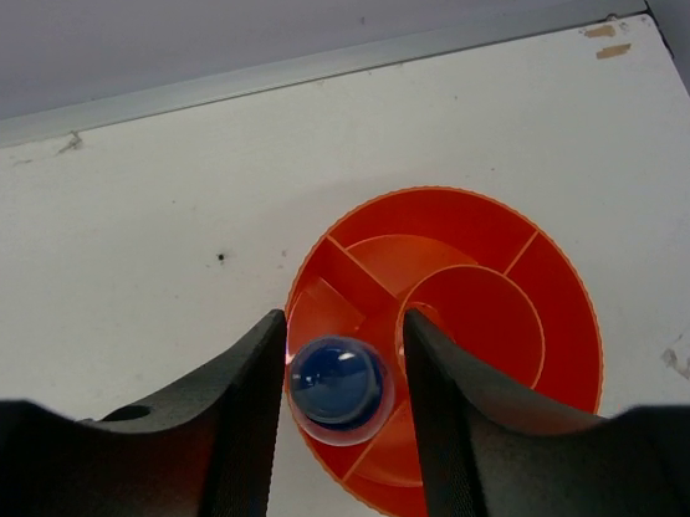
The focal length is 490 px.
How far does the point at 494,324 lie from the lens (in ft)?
0.716

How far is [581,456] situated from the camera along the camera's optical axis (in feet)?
0.146

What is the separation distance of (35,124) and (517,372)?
0.337m

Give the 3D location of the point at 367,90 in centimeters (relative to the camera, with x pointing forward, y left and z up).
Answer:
(34.7, -1.6, 12.0)

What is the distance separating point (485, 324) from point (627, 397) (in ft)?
0.519

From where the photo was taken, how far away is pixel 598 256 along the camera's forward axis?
1.091ft

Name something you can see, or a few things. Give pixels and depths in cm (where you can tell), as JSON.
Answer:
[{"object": "small clear glue bottle", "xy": [337, 384]}, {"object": "round orange tub", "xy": [563, 282], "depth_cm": 23.1}]

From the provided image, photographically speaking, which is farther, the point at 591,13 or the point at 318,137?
the point at 591,13

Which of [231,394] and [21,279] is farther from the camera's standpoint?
[21,279]

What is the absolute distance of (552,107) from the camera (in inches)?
14.07

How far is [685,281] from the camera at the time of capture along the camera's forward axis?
13.14 inches

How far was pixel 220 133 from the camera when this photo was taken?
1.082ft

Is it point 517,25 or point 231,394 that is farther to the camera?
point 517,25

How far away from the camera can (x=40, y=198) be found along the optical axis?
309 mm

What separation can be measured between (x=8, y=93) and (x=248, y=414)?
0.323 meters

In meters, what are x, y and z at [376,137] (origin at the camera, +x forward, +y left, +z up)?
(0.339, -0.022, 0.084)

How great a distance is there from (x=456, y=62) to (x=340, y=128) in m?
0.105

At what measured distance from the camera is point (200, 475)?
68 millimetres
